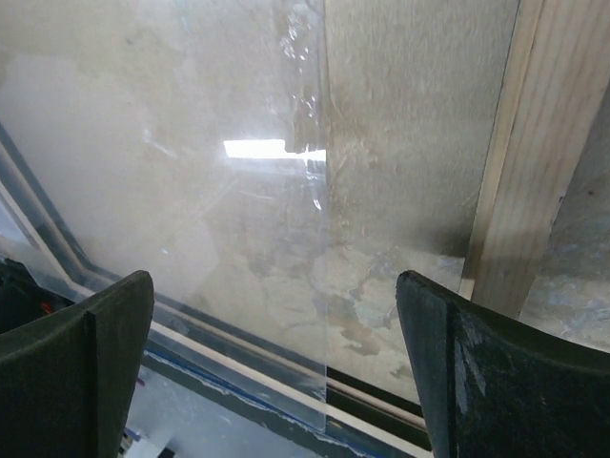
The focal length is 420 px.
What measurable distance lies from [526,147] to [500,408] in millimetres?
65

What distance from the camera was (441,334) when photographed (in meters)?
0.11

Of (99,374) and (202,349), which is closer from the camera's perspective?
(99,374)

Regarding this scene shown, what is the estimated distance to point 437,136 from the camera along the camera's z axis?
5.03 inches

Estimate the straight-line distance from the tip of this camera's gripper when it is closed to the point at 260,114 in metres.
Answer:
0.06

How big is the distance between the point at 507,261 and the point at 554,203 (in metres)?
0.02

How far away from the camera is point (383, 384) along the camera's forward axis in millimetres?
238

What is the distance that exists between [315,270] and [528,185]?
4.18 inches

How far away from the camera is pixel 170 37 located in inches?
5.96

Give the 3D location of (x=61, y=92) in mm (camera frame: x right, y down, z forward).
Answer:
(-126, -71, 207)

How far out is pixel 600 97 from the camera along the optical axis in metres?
0.10

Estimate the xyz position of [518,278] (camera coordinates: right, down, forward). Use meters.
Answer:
(0.066, 0.015, 0.132)

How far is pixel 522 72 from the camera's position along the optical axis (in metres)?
0.10

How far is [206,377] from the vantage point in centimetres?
38.2

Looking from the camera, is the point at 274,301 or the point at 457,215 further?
the point at 274,301

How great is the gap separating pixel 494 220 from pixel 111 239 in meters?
0.26

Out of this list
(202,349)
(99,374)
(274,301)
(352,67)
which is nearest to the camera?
(99,374)

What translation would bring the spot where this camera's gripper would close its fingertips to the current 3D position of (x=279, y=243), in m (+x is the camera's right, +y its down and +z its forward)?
(-0.001, -0.011, 0.052)

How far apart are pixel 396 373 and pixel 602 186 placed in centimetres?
14.5

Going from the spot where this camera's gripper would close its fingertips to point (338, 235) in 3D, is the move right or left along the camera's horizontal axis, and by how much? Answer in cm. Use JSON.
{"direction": "right", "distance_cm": 2.5}

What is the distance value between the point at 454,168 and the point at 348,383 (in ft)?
0.56

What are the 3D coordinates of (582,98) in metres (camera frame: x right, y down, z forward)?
(0.064, -0.030, 0.100)

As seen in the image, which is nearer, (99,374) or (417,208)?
(99,374)

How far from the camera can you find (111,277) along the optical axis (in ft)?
1.14

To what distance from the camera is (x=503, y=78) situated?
0.359 feet

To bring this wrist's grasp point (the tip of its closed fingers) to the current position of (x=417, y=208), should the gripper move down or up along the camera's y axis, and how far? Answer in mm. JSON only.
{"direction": "up", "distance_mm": 25}

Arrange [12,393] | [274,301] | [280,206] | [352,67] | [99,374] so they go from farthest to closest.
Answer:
[274,301]
[280,206]
[352,67]
[99,374]
[12,393]
